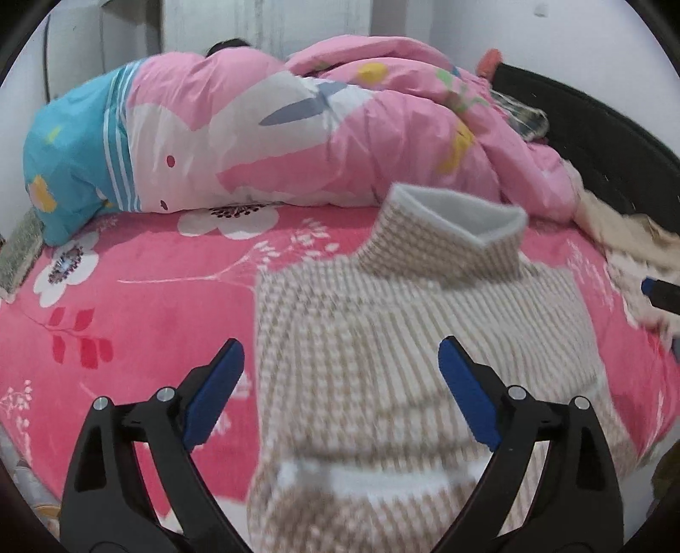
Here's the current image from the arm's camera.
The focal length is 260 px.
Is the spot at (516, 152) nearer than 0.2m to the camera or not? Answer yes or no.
no
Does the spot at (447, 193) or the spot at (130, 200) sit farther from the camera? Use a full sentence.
Measured from the camera, the farther of the spot at (447, 193) and the spot at (130, 200) is the spot at (130, 200).
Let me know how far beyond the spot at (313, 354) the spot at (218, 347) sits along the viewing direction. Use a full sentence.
The front-to-back separation from the spot at (313, 354) back to the spot at (218, 347) is 0.032m.
